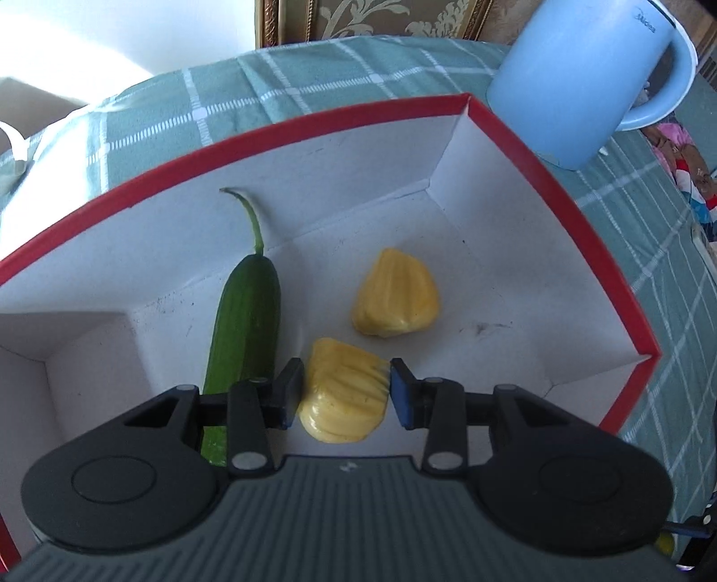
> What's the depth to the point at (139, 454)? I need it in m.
approx. 0.05 m
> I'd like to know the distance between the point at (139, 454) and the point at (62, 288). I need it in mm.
approx. 114 mm
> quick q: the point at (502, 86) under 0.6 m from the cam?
yes
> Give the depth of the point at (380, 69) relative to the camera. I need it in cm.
approx. 30 cm
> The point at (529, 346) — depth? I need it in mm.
approx. 201 mm
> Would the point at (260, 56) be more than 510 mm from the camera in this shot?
no
